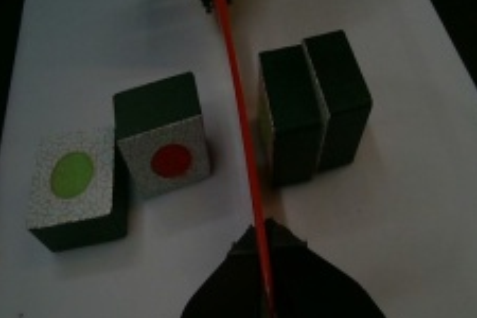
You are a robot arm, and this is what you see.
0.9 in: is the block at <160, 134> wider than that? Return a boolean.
True
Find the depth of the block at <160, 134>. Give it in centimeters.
13.1
